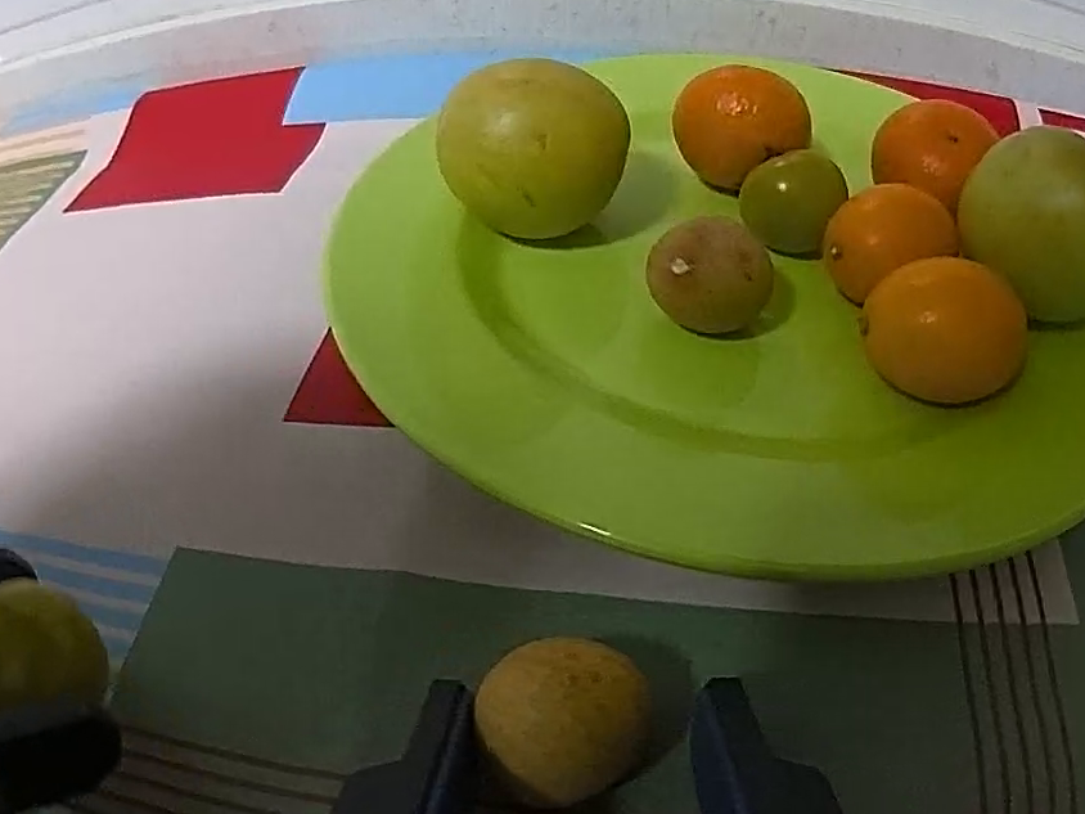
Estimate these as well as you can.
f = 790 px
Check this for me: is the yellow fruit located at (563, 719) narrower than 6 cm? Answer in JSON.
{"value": true}

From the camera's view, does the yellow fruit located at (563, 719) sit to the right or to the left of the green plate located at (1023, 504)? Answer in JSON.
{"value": "left"}

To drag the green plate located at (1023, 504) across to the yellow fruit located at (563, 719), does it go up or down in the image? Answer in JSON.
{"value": "down"}

